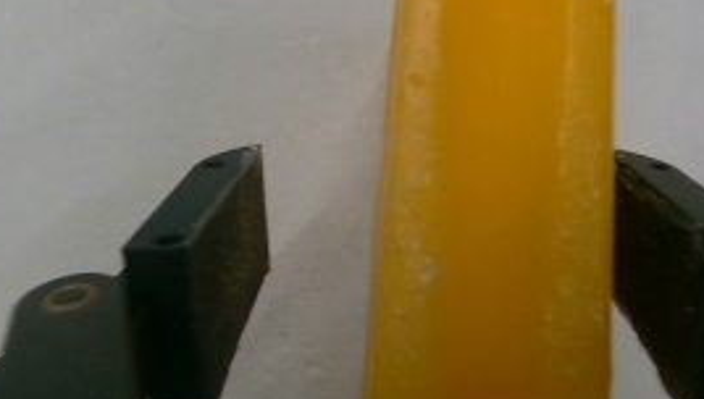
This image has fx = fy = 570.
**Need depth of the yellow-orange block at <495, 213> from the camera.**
6.8cm

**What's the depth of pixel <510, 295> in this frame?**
6.6cm

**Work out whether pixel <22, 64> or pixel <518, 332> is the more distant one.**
pixel <22, 64>

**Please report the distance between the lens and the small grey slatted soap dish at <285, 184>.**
small grey slatted soap dish not found

